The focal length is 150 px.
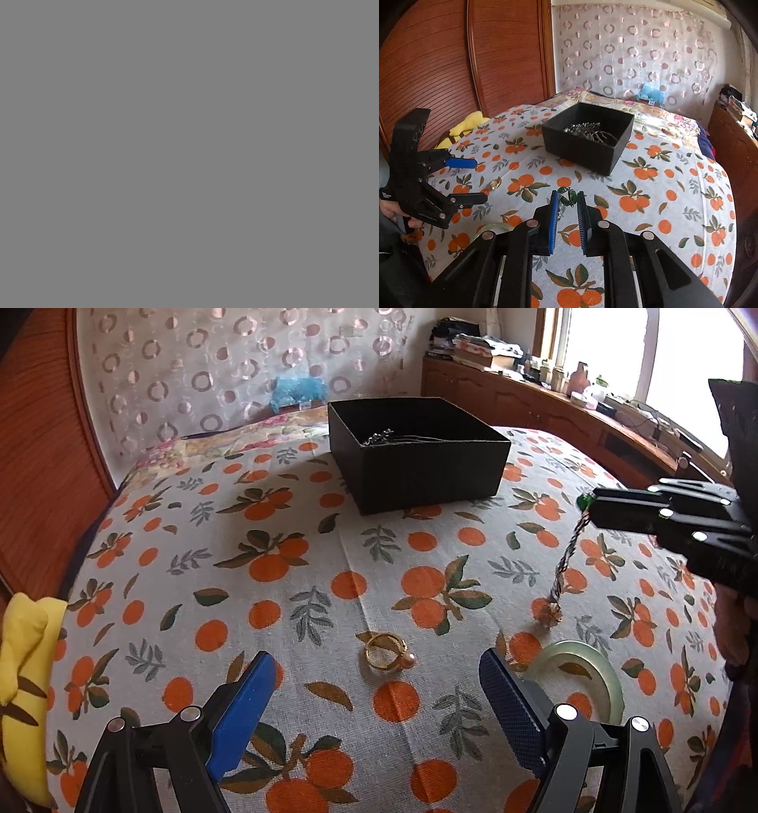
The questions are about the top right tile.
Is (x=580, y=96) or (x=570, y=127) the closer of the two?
(x=570, y=127)

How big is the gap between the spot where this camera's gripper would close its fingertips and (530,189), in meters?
0.10

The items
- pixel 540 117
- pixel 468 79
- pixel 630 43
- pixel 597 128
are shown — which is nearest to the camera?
pixel 597 128

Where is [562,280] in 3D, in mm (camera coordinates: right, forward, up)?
(-5, 114, -125)

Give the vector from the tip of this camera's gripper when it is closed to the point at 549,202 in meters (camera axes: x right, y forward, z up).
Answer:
(-0.026, 0.061, -0.021)

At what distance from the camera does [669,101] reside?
4.871 feet

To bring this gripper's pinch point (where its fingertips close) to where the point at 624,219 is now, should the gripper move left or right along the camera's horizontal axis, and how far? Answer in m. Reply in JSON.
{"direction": "right", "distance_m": 0.071}

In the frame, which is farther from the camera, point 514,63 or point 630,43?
point 630,43

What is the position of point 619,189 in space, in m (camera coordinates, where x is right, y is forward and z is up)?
(0.076, 0.199, -0.042)

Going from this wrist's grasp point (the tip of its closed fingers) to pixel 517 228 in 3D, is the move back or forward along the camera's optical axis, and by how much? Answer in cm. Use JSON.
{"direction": "back", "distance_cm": 5.9}

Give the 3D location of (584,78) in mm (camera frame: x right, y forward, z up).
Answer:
(256, 1939, 1219)

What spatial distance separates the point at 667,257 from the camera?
46mm

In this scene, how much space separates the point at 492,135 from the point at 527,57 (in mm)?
1016

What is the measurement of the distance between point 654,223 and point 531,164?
21.1 centimetres

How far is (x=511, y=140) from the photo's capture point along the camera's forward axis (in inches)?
12.19

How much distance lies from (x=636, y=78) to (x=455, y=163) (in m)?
2.09

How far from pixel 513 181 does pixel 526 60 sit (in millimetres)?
1166

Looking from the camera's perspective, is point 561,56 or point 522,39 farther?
point 561,56

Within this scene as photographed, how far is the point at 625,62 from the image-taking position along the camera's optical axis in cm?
151.3

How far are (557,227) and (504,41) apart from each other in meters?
1.16

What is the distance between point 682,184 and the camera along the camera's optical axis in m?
0.19

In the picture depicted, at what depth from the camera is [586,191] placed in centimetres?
20.1

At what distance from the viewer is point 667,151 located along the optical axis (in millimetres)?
252

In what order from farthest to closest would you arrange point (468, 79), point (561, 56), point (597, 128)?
point (561, 56) → point (468, 79) → point (597, 128)

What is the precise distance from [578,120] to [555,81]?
223.2 cm

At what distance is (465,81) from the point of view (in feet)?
2.10

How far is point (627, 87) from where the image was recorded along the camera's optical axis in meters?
1.72
